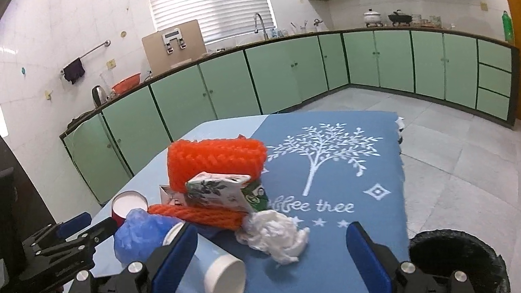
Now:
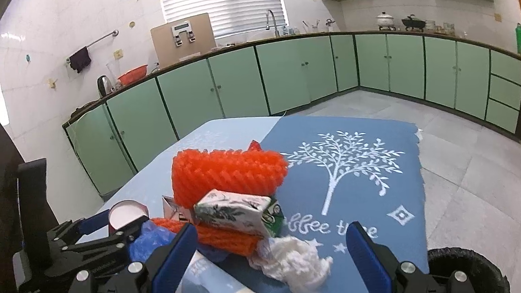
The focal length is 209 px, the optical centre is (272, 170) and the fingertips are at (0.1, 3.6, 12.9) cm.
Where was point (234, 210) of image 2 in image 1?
[218, 184]
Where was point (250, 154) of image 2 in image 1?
[233, 141]
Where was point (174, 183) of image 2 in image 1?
[169, 170]
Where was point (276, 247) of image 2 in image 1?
[257, 219]
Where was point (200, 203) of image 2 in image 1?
[190, 181]
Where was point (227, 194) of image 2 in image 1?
[214, 174]
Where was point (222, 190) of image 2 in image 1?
[210, 172]
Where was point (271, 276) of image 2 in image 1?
[255, 247]
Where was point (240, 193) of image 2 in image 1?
[225, 173]
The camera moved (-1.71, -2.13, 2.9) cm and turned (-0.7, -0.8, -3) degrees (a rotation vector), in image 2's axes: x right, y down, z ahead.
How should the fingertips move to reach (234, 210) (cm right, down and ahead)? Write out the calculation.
Match in image 1: (218, 184)
Lens distortion: small
Corrected for the turn = (218, 184) rotated by (0.7, 0.8, 3) degrees = (221, 179)
Disparity in y = 179 - 210 = -31 px
Pixels from centre = 179 - 170 = 9 px
Depth = (focal length * move down - pixels from centre * move ahead) / disparity = (209 * (-2.13) - 9 * 2.9) / (-31) = (-445.17 - 26.1) / (-31) = -471.27 / (-31) = 15.2 cm
Right of the camera = (x - centre x) * depth / focal length = (234 - 272) * 15.2 / 209 = -2.8 cm
Down from the camera = (y - centre y) * depth / focal length = (210 - 170) * 15.2 / 209 = 2.9 cm
From the fingertips = (right, down, depth) - fingertips = (-2.8, 2.9, 15.2) - (0.1, 3.6, 12.9) = (-2.9, -0.7, 2.3) cm
Is that point where the fingertips would close? no
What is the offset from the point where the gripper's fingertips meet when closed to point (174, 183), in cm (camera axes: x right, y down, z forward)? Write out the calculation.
Match in image 1: (169, 170)
Lens distortion: too large to triangulate
Depth: about 18.3 cm
Right of the camera: about -9.4 cm
Down from the camera: about 1.3 cm
From the fingertips = (right, down, depth) - fingertips = (-9.4, 1.3, 18.3) - (0.1, 3.6, 12.9) = (-9.5, -2.3, 5.4) cm
Is that point where the fingertips would close? no
